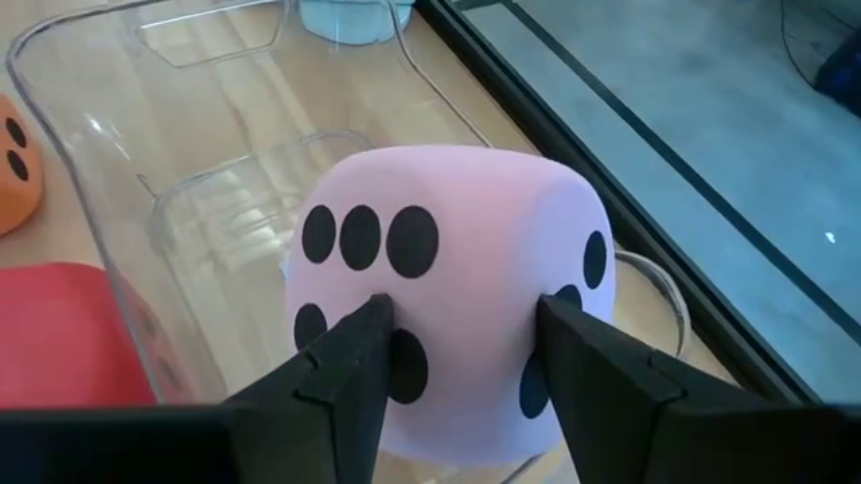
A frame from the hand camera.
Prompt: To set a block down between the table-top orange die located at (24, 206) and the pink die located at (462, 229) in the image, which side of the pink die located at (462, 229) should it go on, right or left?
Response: left

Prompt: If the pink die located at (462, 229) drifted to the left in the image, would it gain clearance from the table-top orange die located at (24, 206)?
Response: no

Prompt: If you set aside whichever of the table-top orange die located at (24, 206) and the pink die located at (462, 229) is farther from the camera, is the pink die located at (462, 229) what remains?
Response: yes

